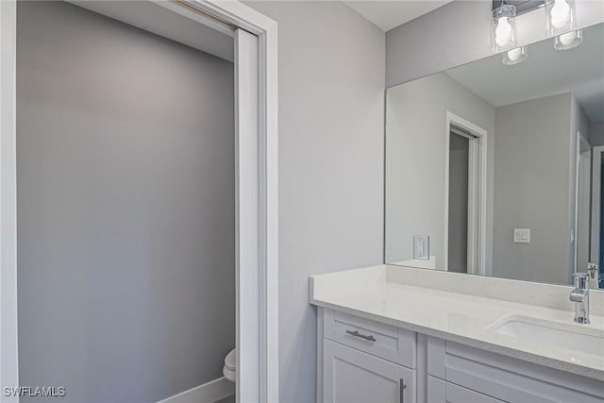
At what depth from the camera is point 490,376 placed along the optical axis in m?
1.11

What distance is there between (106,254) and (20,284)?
39 cm

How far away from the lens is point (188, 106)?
7.43ft

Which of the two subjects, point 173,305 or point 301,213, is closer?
point 301,213

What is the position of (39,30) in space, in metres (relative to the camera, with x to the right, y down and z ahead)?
(-1.31, -0.85, 1.68)

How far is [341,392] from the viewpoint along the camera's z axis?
154cm

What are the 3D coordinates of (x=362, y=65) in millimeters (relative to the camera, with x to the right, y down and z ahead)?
(354, -791, 1958)

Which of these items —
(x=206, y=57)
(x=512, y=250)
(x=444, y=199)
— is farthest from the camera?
(x=206, y=57)

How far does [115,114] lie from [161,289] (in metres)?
1.09

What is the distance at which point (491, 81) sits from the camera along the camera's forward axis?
1.72 m

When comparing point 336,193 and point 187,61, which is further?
point 187,61

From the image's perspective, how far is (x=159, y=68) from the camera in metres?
2.12

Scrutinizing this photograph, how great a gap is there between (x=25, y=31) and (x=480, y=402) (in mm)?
2504

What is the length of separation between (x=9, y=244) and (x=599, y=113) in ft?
7.03

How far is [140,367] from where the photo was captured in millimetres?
2012

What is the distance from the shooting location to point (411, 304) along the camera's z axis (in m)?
1.55

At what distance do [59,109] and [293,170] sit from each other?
4.21 ft

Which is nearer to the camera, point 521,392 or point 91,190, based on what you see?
point 521,392

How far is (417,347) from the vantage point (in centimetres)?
128

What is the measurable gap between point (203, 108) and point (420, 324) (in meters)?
1.92

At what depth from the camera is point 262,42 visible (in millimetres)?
1450

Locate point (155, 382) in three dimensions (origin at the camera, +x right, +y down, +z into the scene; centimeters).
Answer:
(-90, 112, 207)

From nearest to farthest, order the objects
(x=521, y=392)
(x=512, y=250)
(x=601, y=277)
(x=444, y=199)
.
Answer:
(x=521, y=392) < (x=601, y=277) < (x=512, y=250) < (x=444, y=199)
